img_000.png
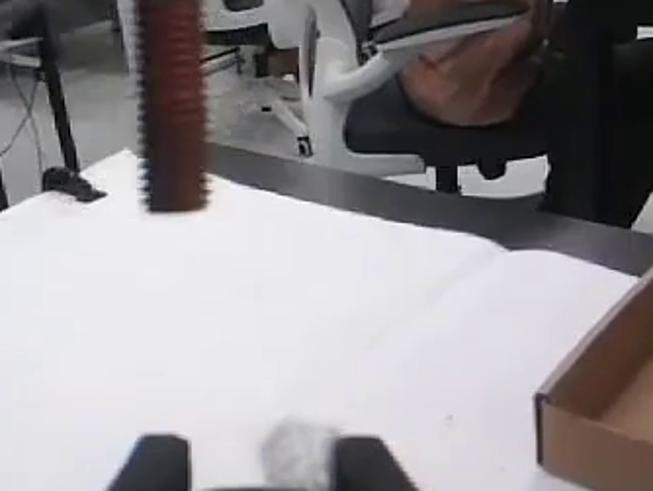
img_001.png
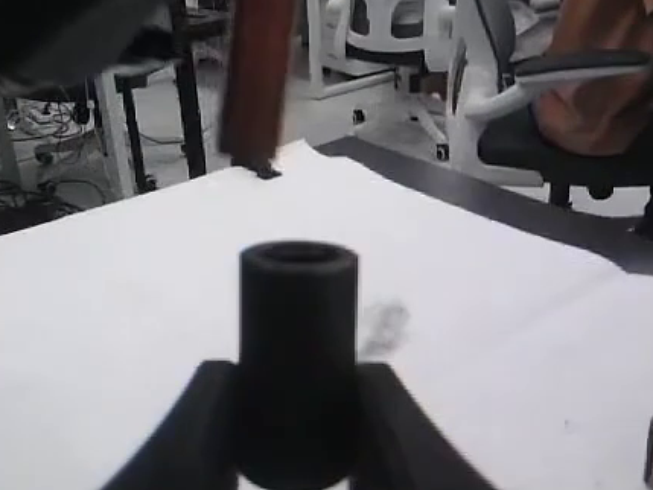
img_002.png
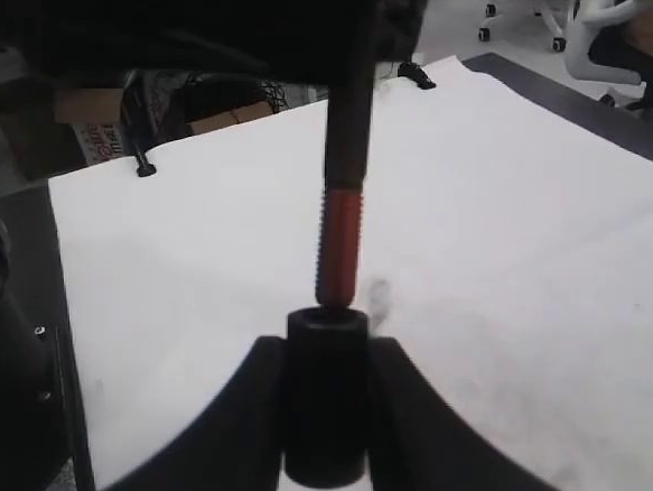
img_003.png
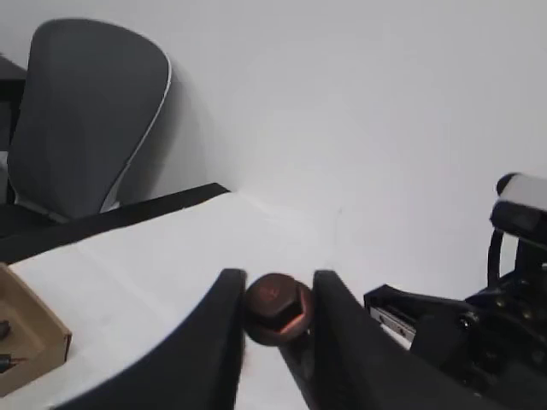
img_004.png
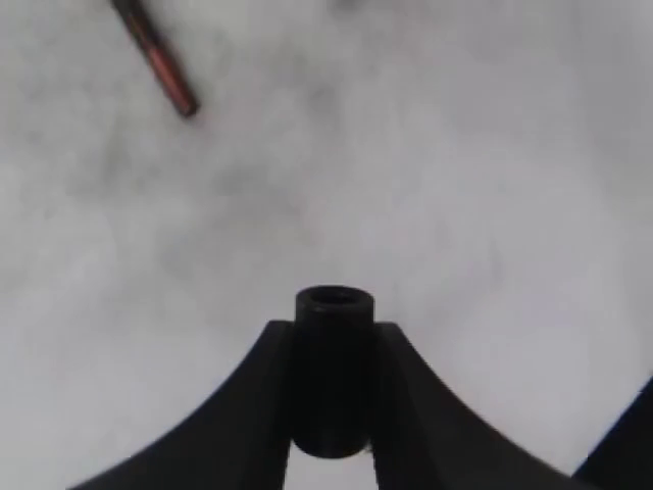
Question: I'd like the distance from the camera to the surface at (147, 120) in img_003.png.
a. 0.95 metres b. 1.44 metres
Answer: a

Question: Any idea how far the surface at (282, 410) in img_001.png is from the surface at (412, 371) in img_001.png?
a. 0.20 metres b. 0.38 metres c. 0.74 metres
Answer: b

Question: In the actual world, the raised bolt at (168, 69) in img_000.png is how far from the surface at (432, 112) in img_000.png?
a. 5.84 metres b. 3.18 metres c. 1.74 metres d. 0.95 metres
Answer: c

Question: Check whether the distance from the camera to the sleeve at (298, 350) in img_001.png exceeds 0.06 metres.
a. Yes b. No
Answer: a

